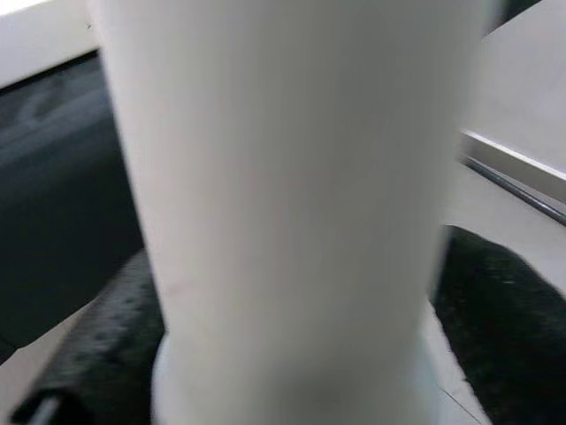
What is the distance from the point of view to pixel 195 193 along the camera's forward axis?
0.053 meters

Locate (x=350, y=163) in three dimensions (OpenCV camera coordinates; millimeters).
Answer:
(9, -7, 49)

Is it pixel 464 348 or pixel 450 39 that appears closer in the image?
pixel 450 39

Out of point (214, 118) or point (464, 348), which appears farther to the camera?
point (464, 348)

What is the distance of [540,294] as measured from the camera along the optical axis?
0.200 feet

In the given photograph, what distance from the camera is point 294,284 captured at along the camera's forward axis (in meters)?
0.056

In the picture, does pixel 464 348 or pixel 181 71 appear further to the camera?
pixel 464 348

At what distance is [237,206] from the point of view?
2.03 inches

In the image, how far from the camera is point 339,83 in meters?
0.045

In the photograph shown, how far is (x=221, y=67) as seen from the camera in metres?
0.045

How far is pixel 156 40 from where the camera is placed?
0.045 m

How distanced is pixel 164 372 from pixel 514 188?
1.053 metres

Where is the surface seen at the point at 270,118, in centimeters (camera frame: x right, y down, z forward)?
(-0.2, -1.2, 4.6)

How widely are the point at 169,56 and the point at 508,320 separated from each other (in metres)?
0.068

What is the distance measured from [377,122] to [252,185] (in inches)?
0.74

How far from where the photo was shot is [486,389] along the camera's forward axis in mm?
62

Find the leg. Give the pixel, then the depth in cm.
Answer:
(291, 203), 5.0 cm
